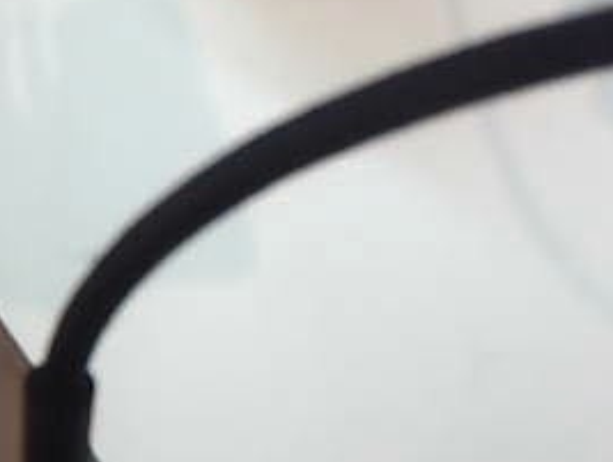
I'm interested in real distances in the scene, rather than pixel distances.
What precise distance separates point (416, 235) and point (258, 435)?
0.375 feet

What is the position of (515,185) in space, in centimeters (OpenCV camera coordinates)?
(5.6, -1.3, 29.7)

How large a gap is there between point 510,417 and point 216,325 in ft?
0.455

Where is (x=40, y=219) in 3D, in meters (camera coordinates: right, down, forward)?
(-0.137, -0.005, 0.526)

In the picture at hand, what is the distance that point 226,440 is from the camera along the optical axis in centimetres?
41.2

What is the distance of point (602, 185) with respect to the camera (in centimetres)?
27.6

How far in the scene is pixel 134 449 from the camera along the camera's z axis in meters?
0.468

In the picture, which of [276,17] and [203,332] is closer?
[276,17]

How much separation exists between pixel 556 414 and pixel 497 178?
65 millimetres

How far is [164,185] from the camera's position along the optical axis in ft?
1.412

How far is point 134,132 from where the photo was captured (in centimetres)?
44.9

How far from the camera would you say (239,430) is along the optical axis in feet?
1.327

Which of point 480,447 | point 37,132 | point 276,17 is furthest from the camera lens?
point 37,132

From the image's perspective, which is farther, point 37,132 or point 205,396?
point 37,132

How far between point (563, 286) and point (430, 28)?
0.084 meters

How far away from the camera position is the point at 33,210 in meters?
0.533

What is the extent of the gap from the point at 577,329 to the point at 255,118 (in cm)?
14.5

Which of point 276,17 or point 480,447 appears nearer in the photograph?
point 480,447

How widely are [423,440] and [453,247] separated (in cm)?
6.2

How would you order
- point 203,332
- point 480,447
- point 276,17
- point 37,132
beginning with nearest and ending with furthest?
point 480,447 → point 276,17 → point 203,332 → point 37,132

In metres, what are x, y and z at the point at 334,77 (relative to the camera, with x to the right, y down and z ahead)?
(0.009, -0.051, 0.347)

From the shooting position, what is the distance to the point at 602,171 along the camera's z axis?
0.275m

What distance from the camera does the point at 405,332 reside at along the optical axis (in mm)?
334
